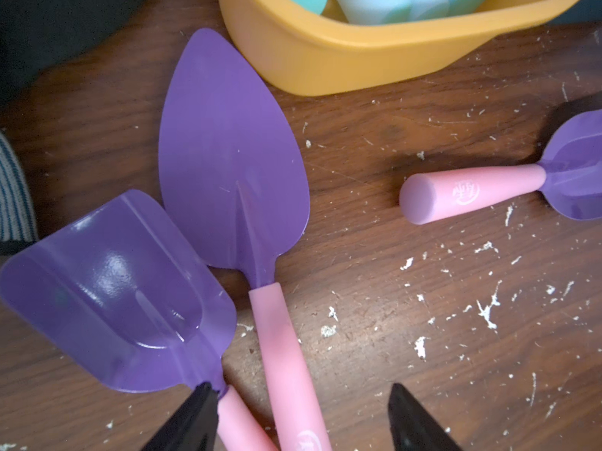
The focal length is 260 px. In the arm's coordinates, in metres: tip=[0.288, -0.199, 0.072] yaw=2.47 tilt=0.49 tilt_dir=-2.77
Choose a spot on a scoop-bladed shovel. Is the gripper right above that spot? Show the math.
Scoop-bladed shovel: at (111, 296)
Going straight down, the gripper lands at: (281, 348)
Offset right in the picture ≈ -0.076 m
Offset up in the picture ≈ 0.026 m
Picture right, in the arm's axes = (cos(yaw), sin(yaw)) = (cos(2.47), sin(2.47)) = (-0.783, 0.622)
Picture up, in the arm's axes = (-sin(yaw), cos(yaw)) = (-0.622, -0.783)
Move = offset right × picture right + offset up × picture up = -0.076 × (-0.783, 0.622) + 0.026 × (-0.622, -0.783) = (0.043, -0.068) m
Goal = tip + move = (0.288, -0.199) + (0.043, -0.068) = (0.331, -0.267) m
Distance to move = √(0.043² + (-0.068)²) = 0.080 m
Lined up (within 0.02 m)? 0.080 ≥ 0.02, so no
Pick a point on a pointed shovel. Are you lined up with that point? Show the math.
Pointed shovel: at (228, 154)
Going straight down, the gripper lands at: (281, 348)
Offset right in the picture ≈ -0.025 m
Offset up in the picture ≈ 0.089 m
Picture right, in the arm's axes = (cos(yaw), sin(yaw)) = (cos(2.47), sin(2.47)) = (-0.783, 0.622)
Picture up, in the arm's axes = (-sin(yaw), cos(yaw)) = (-0.622, -0.783)
Move = offset right × picture right + offset up × picture up = -0.025 × (-0.783, 0.622) + 0.089 × (-0.622, -0.783) = (-0.036, -0.085) m
Goal = tip + move = (0.288, -0.199) + (-0.036, -0.085) = (0.252, -0.284) m
Distance to move = √((-0.036)² + (-0.085)²) = 0.092 m
Lined up (within 0.02 m)? 0.092 ≥ 0.02, so no
